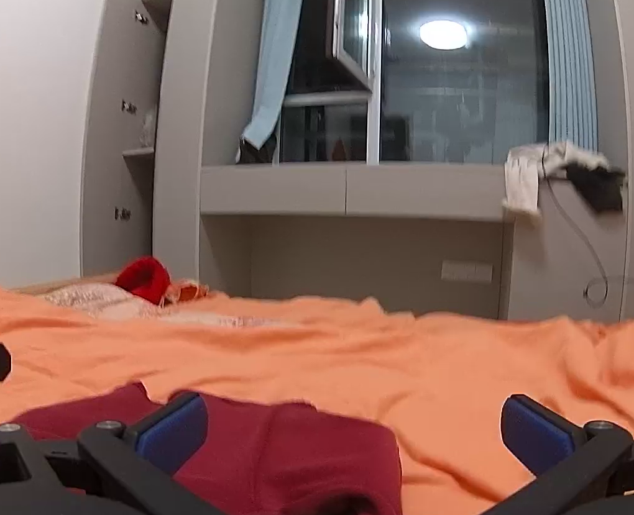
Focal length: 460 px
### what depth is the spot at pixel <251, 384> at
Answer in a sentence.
Relative to the camera, the spot at pixel <251, 384> sits at a depth of 482 millimetres.

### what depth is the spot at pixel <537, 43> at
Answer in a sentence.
Relative to the camera, the spot at pixel <537, 43> sits at a depth of 2353 millimetres.

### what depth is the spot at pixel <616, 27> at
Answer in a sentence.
Relative to the camera, the spot at pixel <616, 27> sits at a depth of 1489 millimetres.

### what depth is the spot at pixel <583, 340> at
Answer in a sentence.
Relative to the camera, the spot at pixel <583, 340> sits at a depth of 480 millimetres.

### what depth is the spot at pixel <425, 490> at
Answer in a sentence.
Relative to the camera, the spot at pixel <425, 490> sits at a depth of 287 millimetres.

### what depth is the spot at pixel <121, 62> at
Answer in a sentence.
Relative to the camera, the spot at pixel <121, 62> sits at a depth of 2192 millimetres.

